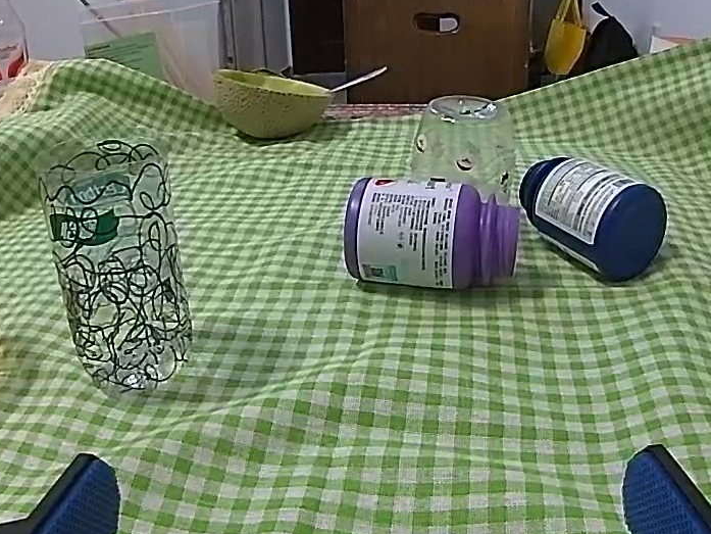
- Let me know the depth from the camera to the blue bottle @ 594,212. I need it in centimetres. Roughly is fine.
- 36 centimetres.
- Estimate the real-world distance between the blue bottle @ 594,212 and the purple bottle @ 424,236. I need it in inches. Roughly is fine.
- 4 inches.
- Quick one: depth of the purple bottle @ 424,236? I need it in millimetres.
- 346 millimetres.
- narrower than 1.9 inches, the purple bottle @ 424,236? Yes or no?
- No.
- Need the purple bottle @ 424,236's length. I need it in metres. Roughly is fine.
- 0.10 metres.
